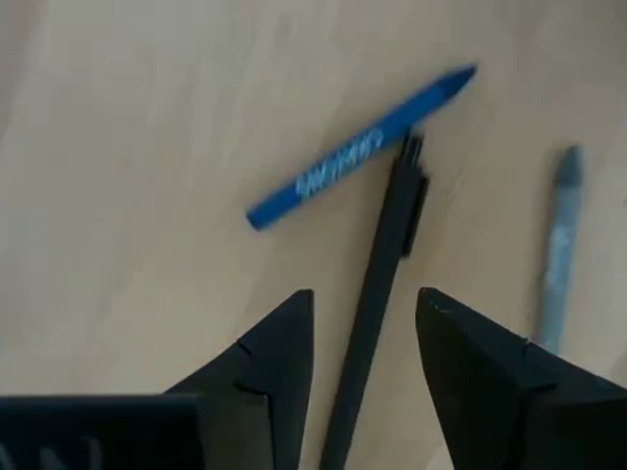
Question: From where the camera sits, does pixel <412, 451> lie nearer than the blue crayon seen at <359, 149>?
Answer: no

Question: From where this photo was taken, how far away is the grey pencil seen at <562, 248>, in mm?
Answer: 148 millimeters

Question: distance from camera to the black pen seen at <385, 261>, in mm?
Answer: 146 millimeters

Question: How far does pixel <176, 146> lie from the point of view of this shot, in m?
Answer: 0.137 meters

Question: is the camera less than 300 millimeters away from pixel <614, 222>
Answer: yes

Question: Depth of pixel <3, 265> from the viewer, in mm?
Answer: 143 millimeters

